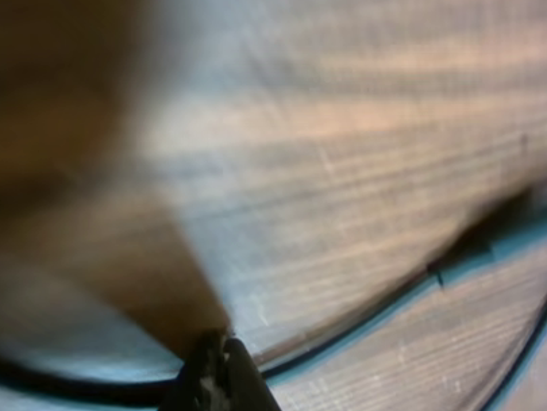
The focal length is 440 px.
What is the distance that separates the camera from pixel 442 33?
8.3 cm

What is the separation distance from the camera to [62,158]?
0.202 ft

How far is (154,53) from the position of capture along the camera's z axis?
61 millimetres

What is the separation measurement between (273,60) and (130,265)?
0.140 ft

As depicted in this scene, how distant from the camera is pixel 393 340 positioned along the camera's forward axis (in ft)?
0.411

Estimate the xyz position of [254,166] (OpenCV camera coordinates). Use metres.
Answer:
(-0.004, -0.007, 0.078)

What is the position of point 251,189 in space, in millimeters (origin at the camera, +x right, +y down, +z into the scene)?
(-4, -3, 80)

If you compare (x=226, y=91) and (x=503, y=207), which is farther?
(x=503, y=207)

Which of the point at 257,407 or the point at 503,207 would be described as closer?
the point at 257,407

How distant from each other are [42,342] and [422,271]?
89 millimetres

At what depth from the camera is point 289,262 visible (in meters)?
0.093

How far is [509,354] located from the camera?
16.3cm

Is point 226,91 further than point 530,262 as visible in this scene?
No

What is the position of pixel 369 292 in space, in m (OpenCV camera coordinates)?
(0.023, 0.021, 0.110)

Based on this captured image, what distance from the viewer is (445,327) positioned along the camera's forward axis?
0.440 feet

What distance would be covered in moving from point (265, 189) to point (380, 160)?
1.00 inches

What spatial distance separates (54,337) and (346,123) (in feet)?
0.216

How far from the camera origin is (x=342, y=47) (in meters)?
0.075

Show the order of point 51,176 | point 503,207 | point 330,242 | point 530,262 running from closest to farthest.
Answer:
1. point 51,176
2. point 330,242
3. point 503,207
4. point 530,262

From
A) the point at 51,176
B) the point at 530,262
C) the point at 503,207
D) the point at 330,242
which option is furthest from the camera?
the point at 530,262

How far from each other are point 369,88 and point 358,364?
77mm

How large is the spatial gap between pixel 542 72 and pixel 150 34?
8.5 centimetres

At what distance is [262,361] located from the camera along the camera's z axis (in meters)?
0.105
